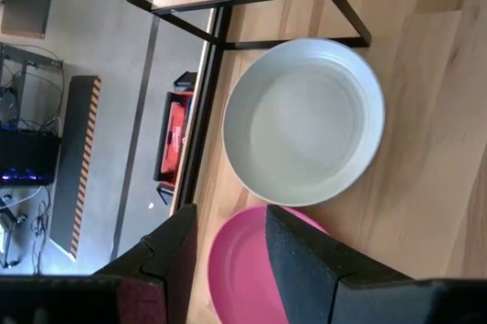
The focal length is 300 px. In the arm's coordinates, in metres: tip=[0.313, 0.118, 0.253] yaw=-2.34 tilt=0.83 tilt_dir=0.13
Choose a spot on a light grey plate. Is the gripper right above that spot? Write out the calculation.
Light grey plate: pixel (303, 119)
Going straight down, the gripper lands at: (383, 209)
Error right in the image ≈ -0.078 m
Error up in the image ≈ 0.109 m
Image right, in the arm's axes = (cos(yaw), sin(yaw)) = (cos(-2.34), sin(-2.34)) = (-0.696, -0.718)
Image up, in the arm's axes = (-sin(yaw), cos(yaw)) = (0.718, -0.696)
Move = error right · image right + error up · image up = -0.078 · (-0.696, -0.718) + 0.109 · (0.718, -0.696) = (0.133, -0.020) m
New position = tip + move = (0.313, 0.118) + (0.133, -0.020) = (0.446, 0.098) m
Length of the move = √(0.133² + (-0.020)²) = 0.134 m
Lined up (within 0.02 m)? 0.134 ≥ 0.02, so no
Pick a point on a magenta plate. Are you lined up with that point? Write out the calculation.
Magenta plate: pixel (257, 260)
Going straight down, the gripper lands at: (383, 209)
Error right in the image ≈ -0.152 m
Error up in the image ≈ -0.068 m
Image right, in the arm's axes = (cos(yaw), sin(yaw)) = (cos(-2.34), sin(-2.34)) = (-0.696, -0.718)
Image up, in the arm's axes = (-sin(yaw), cos(yaw)) = (0.718, -0.696)
Move = error right · image right + error up · image up = -0.152 · (-0.696, -0.718) + (-0.068) · (0.718, -0.696) = (0.057, 0.156) m
New position = tip + move = (0.313, 0.118) + (0.057, 0.156) = (0.370, 0.274) m
Length of the move = √(0.057² + 0.156²) = 0.166 m
Lined up (within 0.02 m)? 0.166 ≥ 0.02, so no
